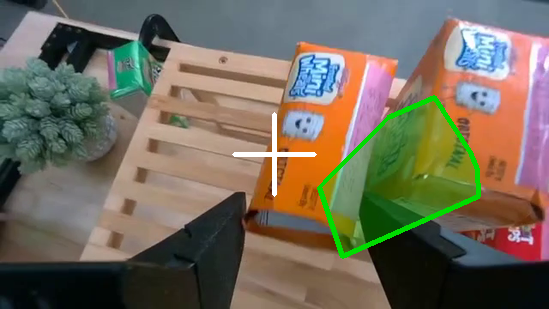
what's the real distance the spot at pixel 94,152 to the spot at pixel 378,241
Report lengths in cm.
42.0 cm

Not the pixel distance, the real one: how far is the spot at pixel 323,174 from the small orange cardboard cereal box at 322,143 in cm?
1.1 cm

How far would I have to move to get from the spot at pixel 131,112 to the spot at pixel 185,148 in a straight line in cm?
17.0 cm

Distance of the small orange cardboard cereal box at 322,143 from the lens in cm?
9.5 cm

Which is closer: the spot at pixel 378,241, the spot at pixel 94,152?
The spot at pixel 378,241

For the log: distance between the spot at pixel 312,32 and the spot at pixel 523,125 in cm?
157.8 cm

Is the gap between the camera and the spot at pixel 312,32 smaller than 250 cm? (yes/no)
Yes

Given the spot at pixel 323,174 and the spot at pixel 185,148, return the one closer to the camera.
The spot at pixel 323,174

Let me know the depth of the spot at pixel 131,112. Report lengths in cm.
35.8 cm

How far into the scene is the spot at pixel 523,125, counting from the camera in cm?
8.9 cm

